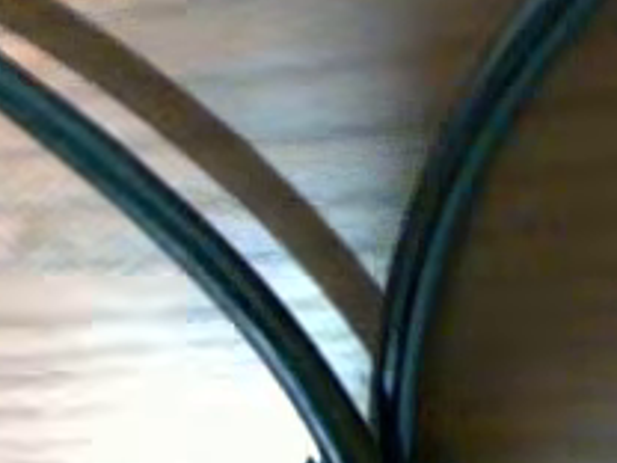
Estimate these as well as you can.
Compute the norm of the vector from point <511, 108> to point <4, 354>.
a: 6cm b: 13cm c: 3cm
a
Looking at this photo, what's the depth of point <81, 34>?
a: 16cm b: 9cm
b
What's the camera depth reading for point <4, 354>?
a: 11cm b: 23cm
a
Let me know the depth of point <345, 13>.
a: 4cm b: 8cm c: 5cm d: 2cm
b
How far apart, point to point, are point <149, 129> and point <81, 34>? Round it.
1cm
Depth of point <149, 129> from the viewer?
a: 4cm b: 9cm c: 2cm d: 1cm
b
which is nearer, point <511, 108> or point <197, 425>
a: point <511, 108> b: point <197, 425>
a
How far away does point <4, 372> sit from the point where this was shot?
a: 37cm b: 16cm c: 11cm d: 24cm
c
